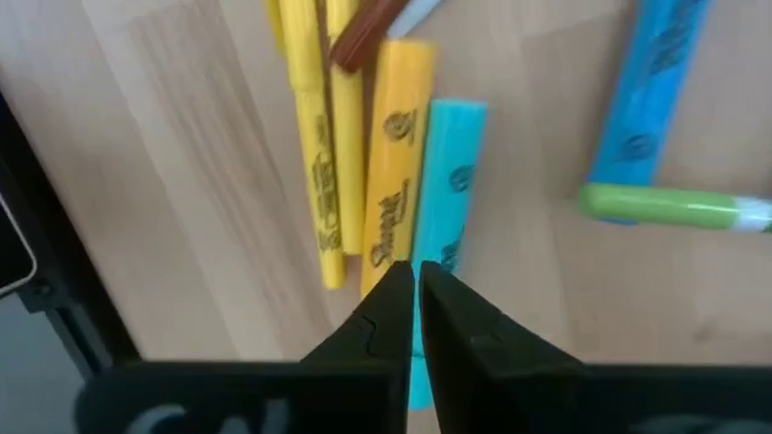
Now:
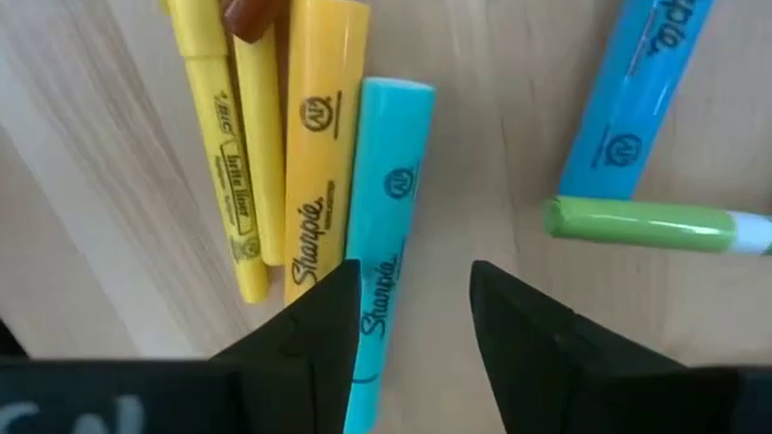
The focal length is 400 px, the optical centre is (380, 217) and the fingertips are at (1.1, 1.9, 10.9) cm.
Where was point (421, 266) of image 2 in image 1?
[475, 252]
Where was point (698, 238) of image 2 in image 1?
[706, 216]
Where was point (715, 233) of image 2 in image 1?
[720, 212]
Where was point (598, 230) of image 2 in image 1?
[623, 210]
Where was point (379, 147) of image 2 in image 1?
[444, 152]
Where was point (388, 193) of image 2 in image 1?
[451, 188]
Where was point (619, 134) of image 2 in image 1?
[635, 135]
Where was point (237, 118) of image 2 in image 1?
[329, 133]
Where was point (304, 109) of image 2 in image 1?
[387, 123]
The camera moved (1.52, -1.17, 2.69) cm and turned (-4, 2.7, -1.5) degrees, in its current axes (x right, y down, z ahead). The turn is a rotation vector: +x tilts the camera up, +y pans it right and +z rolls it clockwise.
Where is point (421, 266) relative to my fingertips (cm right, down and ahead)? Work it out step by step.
Match in image 1: (475, 252)
Lens distortion: small
Corrected for the turn = (475, 252) rotated by (4, -2.7, 1.5) degrees = (454, 226)
Shift in y = 226 - 266 = -40 px
Pixels from centre = 226 - 217 = 9 px
Depth = (focal length * move down - pixels from centre * move ahead) / shift = (400 * (-1.17) - 9 * 2.69) / (-40) = (-468 - 24.21) / (-40) = -492.21 / (-40) = 12.3 cm
Right of the camera = (x - centre x) * depth / focal length = (421 - 380) * 12.3 / 400 = 1.3 cm
Down from the camera = (y - centre y) * depth / focal length = (266 - 217) * 12.3 / 400 = 1.5 cm
Offset = (right, down, depth) - fingertips = (1.3, 1.5, 12.3) - (1.1, 1.9, 10.9) = (0.2, -0.4, 1.4) cm
Between the fingers? maybe
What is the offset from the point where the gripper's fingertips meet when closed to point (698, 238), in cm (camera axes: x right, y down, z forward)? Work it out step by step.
Match in image 1: (706, 216)
Lens distortion: small
Corrected for the turn = (706, 216) rotated by (4, -2.7, 1.5) degrees = (677, 197)
Shift in y = 197 - 238 = -41 px
Pixels from centre = 197 - 217 = -20 px
Depth = (focal length * move down - pixels from centre * move ahead) / shift = (400 * (-1.17) - (-20) * 2.69) / (-41) = (-468 - (-53.8)) / (-41) = -414.2 / (-41) = 10.1 cm
Right of the camera = (x - centre x) * depth / focal length = (698 - 380) * 10.1 / 400 = 8.0 cm
Down from the camera = (y - centre y) * depth / focal length = (238 - 217) * 10.1 / 400 = 0.5 cm
Offset = (right, down, depth) - fingertips = (8.0, 0.5, 10.1) - (1.1, 1.9, 10.9) = (6.9, -1.4, -0.8) cm
Between the fingers? no
